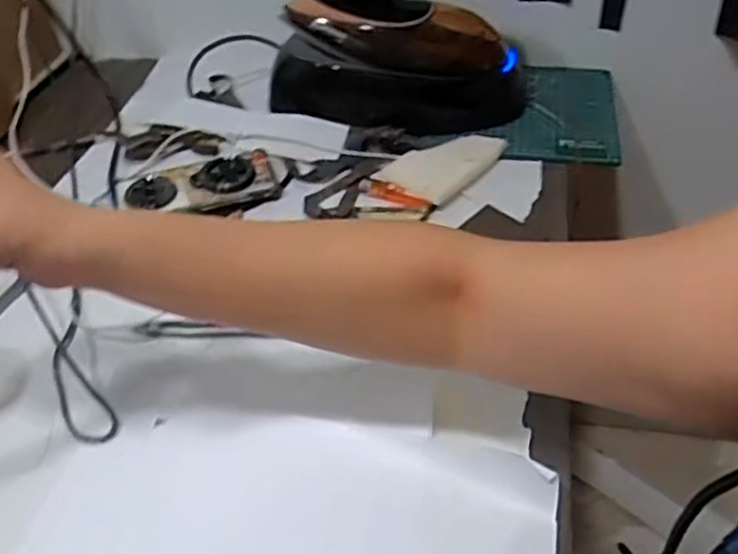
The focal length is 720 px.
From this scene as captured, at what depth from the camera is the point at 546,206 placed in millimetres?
790

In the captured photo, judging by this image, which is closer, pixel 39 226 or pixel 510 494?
pixel 39 226

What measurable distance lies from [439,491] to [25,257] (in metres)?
0.29

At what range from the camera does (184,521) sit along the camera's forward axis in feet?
1.62

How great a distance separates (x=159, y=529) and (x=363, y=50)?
0.53 m

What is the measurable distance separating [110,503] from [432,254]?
290 millimetres

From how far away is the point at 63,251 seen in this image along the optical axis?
1.235 ft

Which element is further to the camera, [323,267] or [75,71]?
[75,71]

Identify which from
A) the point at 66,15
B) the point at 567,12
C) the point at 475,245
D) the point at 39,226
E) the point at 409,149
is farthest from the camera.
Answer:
the point at 66,15

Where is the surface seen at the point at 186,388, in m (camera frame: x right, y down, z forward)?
(-0.142, 0.085, 0.565)

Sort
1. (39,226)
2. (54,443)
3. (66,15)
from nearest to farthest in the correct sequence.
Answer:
(39,226), (54,443), (66,15)

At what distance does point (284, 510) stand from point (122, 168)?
0.49 meters

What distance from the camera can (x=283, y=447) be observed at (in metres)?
0.52

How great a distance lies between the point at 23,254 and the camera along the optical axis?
1.229 feet

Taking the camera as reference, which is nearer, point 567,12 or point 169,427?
point 169,427

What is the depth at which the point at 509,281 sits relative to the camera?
384 millimetres

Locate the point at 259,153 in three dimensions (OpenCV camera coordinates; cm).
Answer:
(-12.2, -13.8, 78.9)

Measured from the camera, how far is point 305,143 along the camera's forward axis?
2.637 ft

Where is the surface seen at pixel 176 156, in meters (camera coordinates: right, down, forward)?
(-0.226, -0.142, 0.829)

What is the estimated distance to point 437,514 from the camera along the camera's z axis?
47.5 cm

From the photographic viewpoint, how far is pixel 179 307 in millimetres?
408

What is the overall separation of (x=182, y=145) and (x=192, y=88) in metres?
0.09

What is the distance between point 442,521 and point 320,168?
42.3 centimetres
